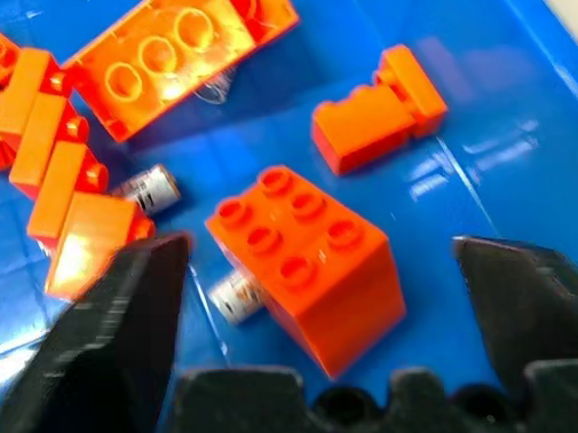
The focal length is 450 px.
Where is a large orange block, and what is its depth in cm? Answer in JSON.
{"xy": [308, 267], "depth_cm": 10.5}
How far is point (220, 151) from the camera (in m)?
0.161
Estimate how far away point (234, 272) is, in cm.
14.4
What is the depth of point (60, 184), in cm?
12.7
